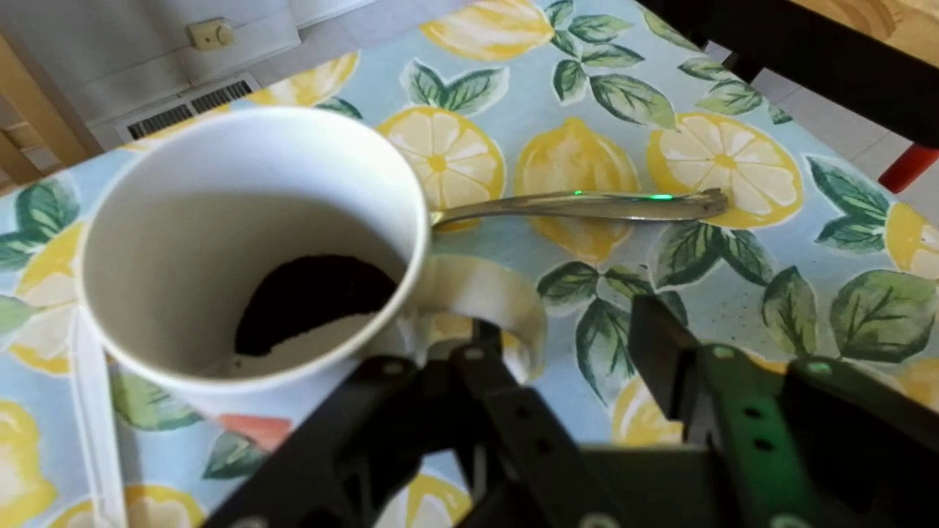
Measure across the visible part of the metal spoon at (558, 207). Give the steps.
True size ≈ 13.6 cm
Edges: (443, 210), (727, 203)
Size in pixels = √((727 - 443)² + (210 - 203)²) = 284 px
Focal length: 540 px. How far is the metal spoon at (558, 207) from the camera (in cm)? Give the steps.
Depth = focal length × true size / size in pixels = 540 × 13.6 / 284 = 25.9 cm
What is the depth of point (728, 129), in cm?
28.7
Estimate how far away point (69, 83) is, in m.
1.125
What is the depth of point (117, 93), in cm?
119.9
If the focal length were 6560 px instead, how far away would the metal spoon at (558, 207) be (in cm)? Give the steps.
Depth = focal length × true size / size in pixels = 6560 × 13.6 / 284 = 314.1 cm
